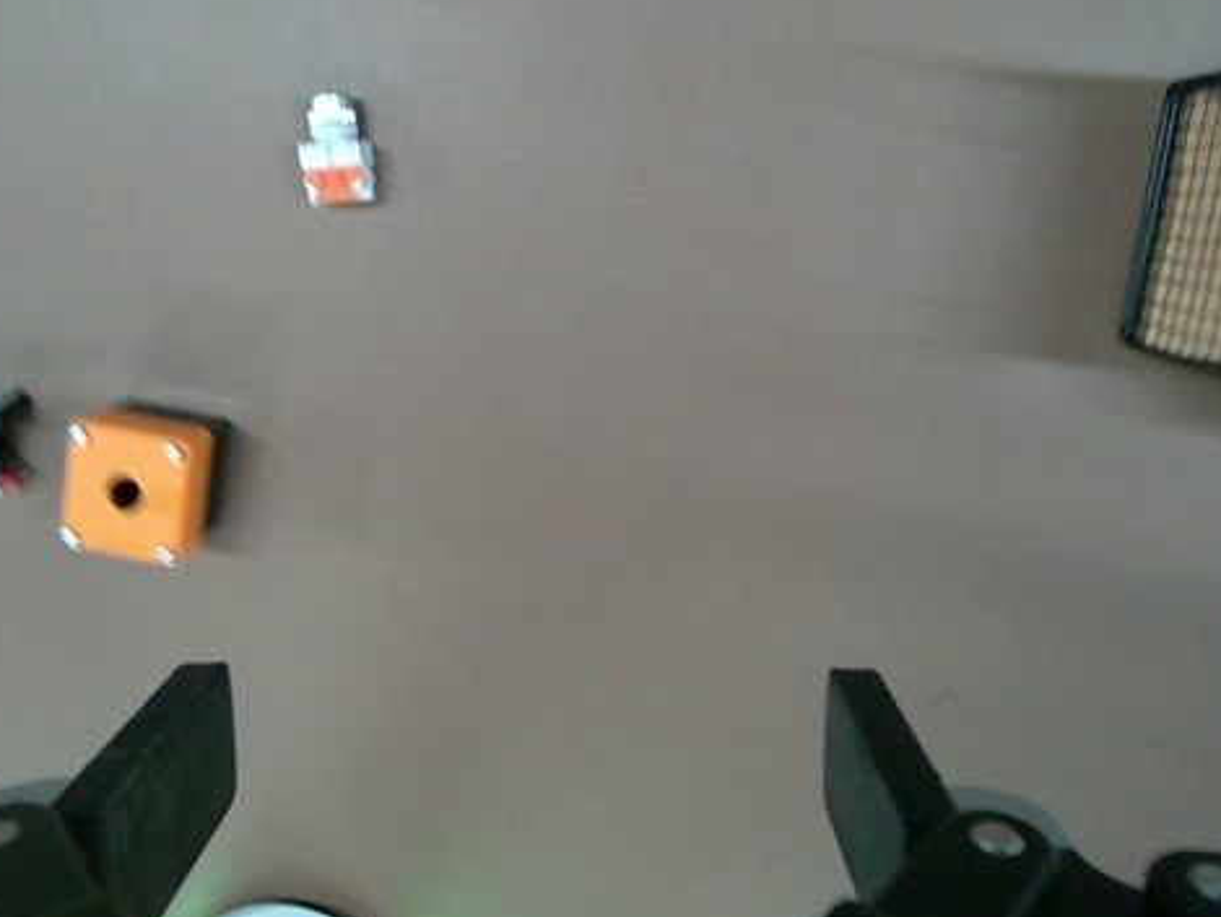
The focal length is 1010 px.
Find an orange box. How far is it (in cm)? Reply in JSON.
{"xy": [144, 463], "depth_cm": 59.0}
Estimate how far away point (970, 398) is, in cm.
62.1
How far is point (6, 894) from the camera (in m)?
0.09
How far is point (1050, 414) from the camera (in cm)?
62.0
